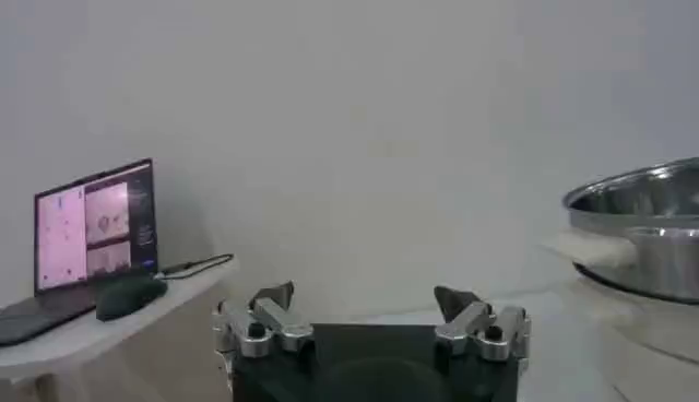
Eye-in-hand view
**Question:** Depth-wise, which is further back, point column 185, row 276 or point column 172, row 331?
**Answer:** point column 172, row 331

**Question:** Range to point column 365, row 129 in millimeters?
**Answer:** ~741 millimetres

**Question:** Does point column 319, row 94 fall at a range of less than 1400 millimetres from the camera? (yes/no)
**Answer:** yes

**Question:** How far away from the viewer does point column 228, row 87 sit in millimeters?
**Answer:** ~805 millimetres

